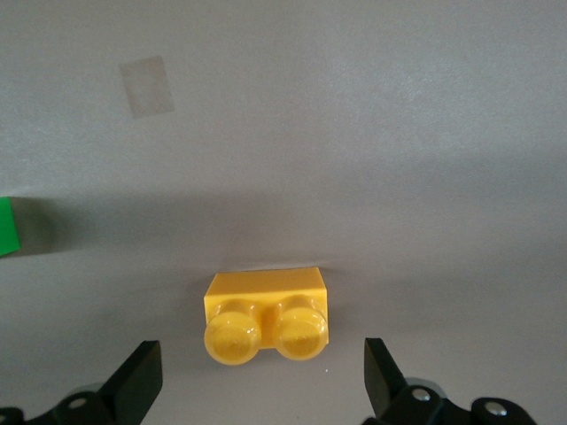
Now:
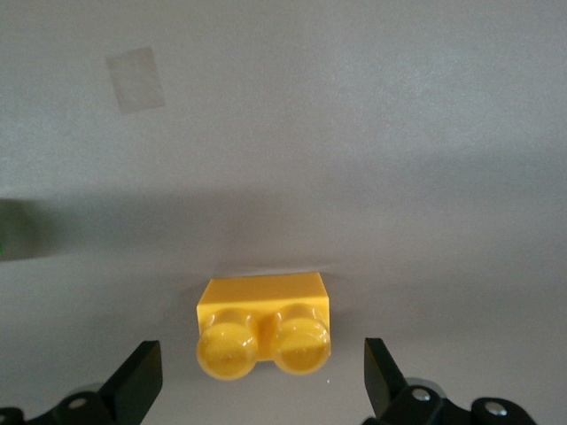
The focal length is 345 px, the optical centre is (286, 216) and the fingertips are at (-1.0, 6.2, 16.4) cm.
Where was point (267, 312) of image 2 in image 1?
[269, 303]
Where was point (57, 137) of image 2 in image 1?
[73, 140]
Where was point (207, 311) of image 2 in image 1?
[214, 302]
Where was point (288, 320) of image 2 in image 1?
[289, 309]
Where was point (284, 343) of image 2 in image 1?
[285, 331]
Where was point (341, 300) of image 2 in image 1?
[339, 293]
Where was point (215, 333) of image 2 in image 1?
[221, 321]
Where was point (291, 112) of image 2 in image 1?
[292, 117]
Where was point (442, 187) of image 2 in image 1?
[434, 187]
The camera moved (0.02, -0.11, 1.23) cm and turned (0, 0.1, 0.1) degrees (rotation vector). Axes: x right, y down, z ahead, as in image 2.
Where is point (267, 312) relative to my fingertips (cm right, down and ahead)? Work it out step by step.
Same point in image 1: (269, 303)
Lens distortion: small
With the camera's turn undone = (269, 303) rotated by (0, -0.1, -0.1) degrees = (269, 303)
Shift in y = 303 − 312 = -9 px, too small to triangulate
Estimated depth ≈ 16.3 cm
Right of the camera = (x − centre x) × depth ÷ focal length = (267 − 286) × 16.3 ÷ 345 = -0.9 cm
Down from the camera = (y − centre y) × depth ÷ focal length = (312 − 216) × 16.3 ÷ 345 = 4.5 cm
Offset = (right, down, depth) − fingertips = (-0.9, 4.5, 16.3) − (-1.0, 6.2, 16.4) = (0.1, -1.7, -0.1) cm
Between the fingers? maybe
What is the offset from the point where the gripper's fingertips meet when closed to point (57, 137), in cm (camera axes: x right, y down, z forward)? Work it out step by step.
Same point in image 1: (73, 140)
Lens distortion: small
With the camera's turn undone = (73, 140) rotated by (0, -0.1, -0.1) degrees = (72, 140)
Shift in x = 72 − 57 = 15 px
Pixels from centre = 72 − 286 = -214 px
Depth = (focal length × move right − pixels from centre × move ahead) ÷ shift = (345 × 0.02 − (-214) × 1.23) ÷ 15 = (6.9 − (-263.22)) ÷ 15 = 270.12 ÷ 15 = 18.0 cm
Right of the camera ≈ -12.1 cm
Down from the camera ≈ -4.2 cm
Offset = (right, down, depth) − fingertips = (-12.1, -4.2, 18.0) − (-1.0, 6.2, 16.4) = (-11.1, -10.4, 1.6) cm
Between the fingers? no
